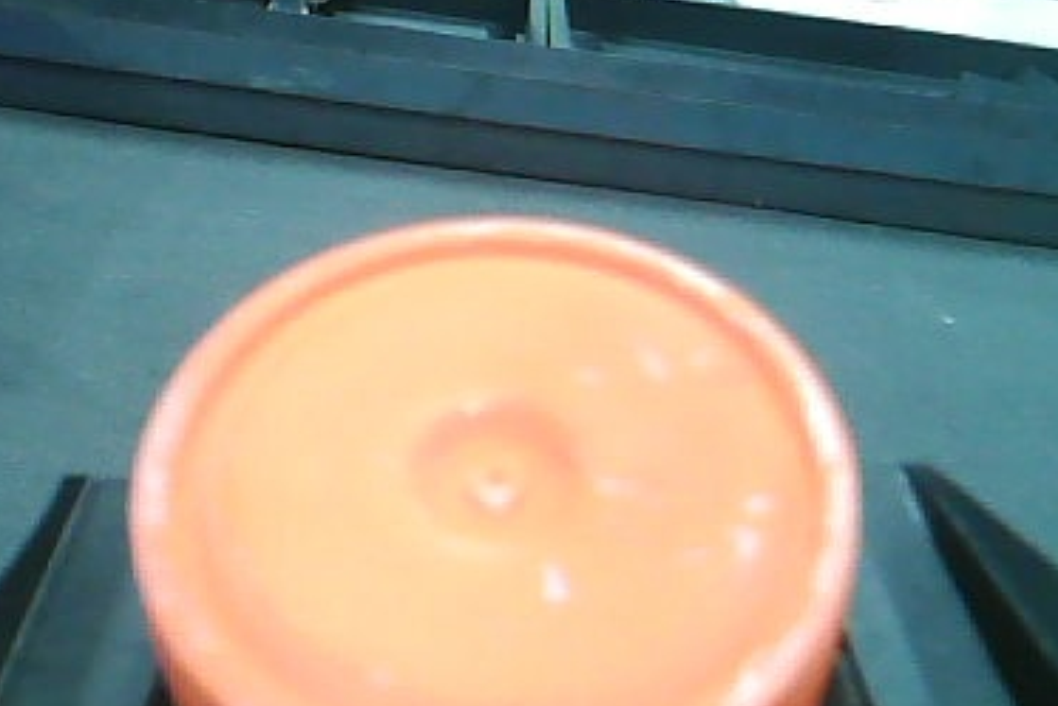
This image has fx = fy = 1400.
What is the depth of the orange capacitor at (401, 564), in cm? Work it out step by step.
Actual span ≈ 4.3 cm
Opposite edges: (134, 564), (855, 564)
Span in the image = 855 - 134 = 721 px
Distance from the camera = focal length · actual span / span in the image = 1400 · 4.3 / 721 = 8.3 cm
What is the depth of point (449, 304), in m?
0.099
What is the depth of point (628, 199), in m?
1.057
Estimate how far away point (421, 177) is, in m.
1.047
